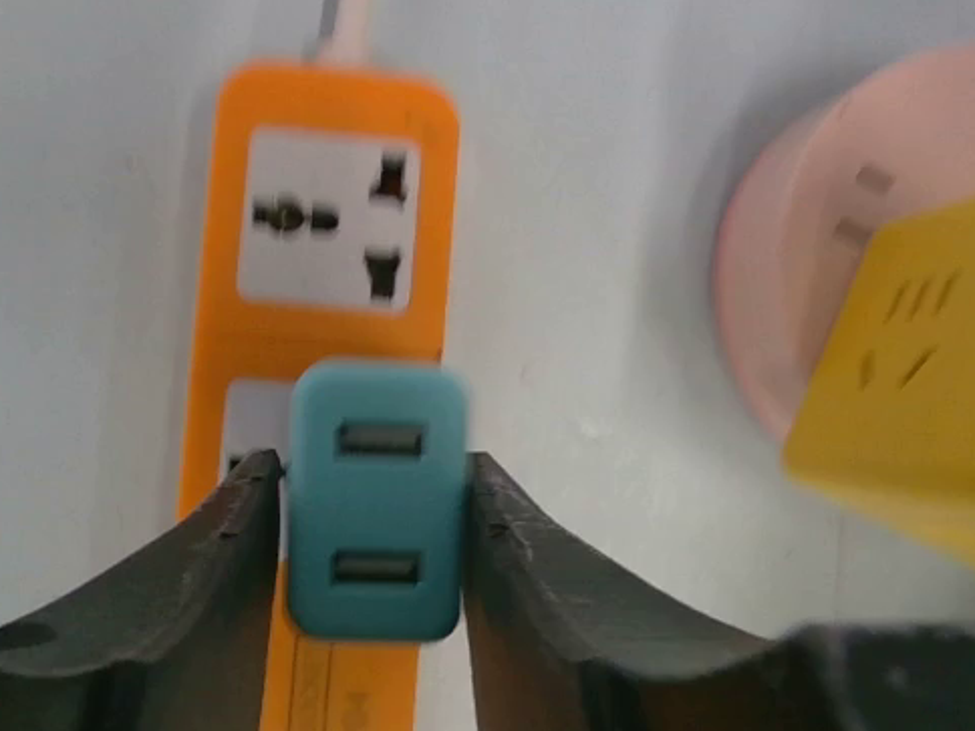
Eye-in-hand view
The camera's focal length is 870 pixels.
Operator: camera frame: the location of the orange power strip at (x=339, y=137) relative to the teal charger at (x=375, y=478), as left/right, up/down, forward/back distances? (in inches)
Robot: 0.3 inches left; 2.4 inches up; 1.9 inches forward
Operator: Compared with 2 inches, is the teal charger at (x=375, y=478) narrower? (Y/N)
Robot: Y
